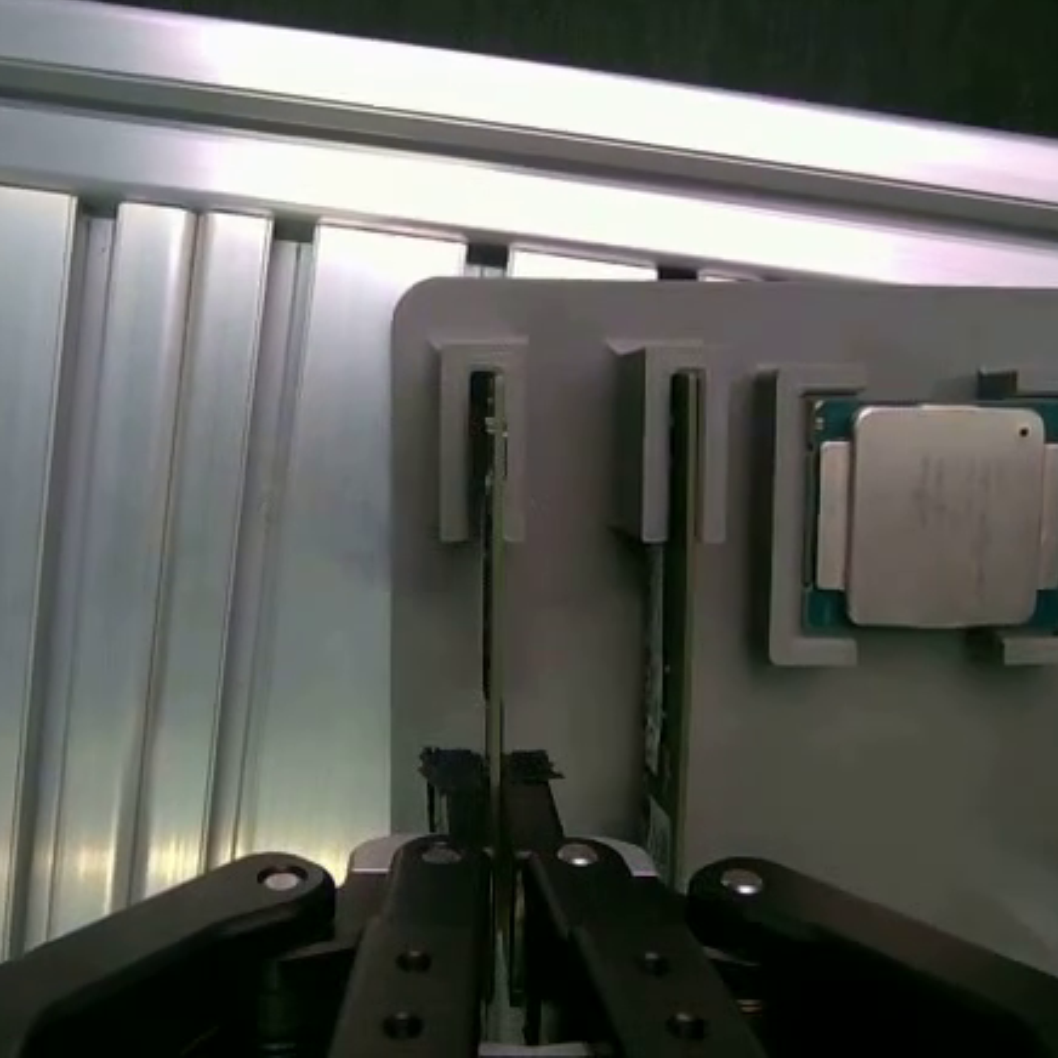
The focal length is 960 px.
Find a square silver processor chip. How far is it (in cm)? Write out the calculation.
Location: (945, 476)
Opposite edges: (940, 626), (949, 405)
Size in pixels = √((949 − 940)² + (626 − 405)²) = 221 px
Real size ≈ 4.2 cm
Distance = focal length × real size / size in pixels = 960 × 4.2 / 221 = 18.2 cm
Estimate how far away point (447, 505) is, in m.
0.177
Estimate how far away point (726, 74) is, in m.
1.026
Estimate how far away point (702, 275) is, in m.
0.200
